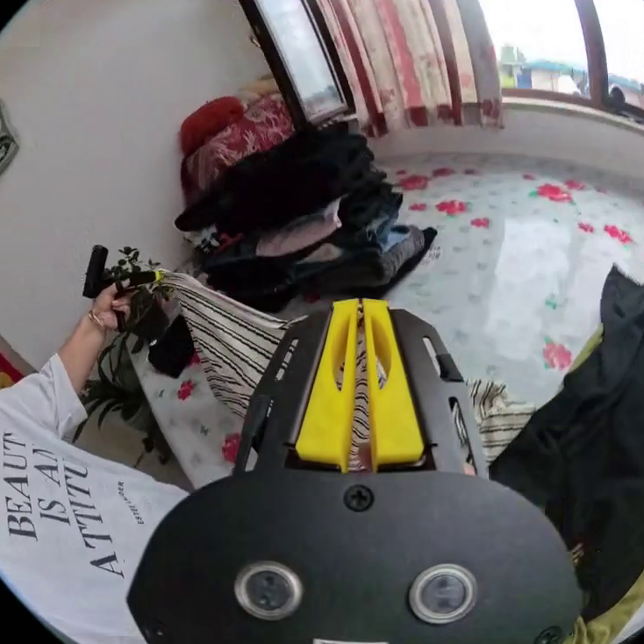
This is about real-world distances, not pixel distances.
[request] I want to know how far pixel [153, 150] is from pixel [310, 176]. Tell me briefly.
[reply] The estimated distance from pixel [310, 176] to pixel [153, 150] is 1308 millimetres.
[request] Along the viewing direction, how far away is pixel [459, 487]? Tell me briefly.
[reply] The camera depth at pixel [459, 487] is 43 millimetres.
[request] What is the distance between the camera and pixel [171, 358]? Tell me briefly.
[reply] The camera is separated from pixel [171, 358] by 899 millimetres.
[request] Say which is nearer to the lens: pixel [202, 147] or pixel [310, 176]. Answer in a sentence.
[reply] Of the two, pixel [202, 147] and pixel [310, 176], the one nearest the camera is pixel [310, 176].
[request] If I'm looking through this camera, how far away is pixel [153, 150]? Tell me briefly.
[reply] The camera sees pixel [153, 150] at a depth of 1027 millimetres.
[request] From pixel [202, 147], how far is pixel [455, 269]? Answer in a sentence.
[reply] The direct distance between pixel [202, 147] and pixel [455, 269] works out to 1331 millimetres.
